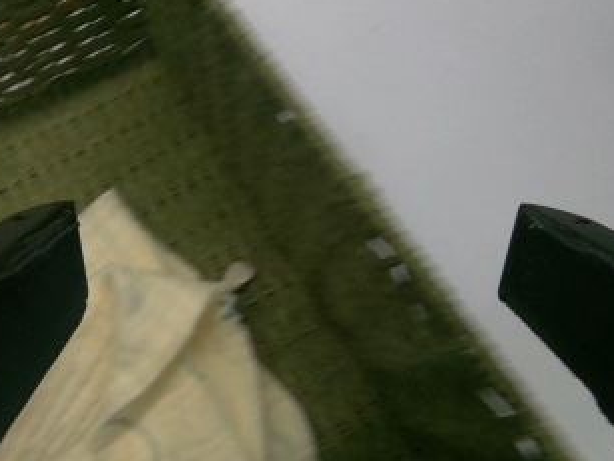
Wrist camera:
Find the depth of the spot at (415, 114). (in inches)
Looks like 11.1 in.
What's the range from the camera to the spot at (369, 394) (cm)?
It's 21.8 cm away.
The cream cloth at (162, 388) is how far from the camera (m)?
Looks like 0.177 m.
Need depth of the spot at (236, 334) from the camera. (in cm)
19.6 cm or so.
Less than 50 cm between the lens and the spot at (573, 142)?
yes
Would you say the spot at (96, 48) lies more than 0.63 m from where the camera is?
no
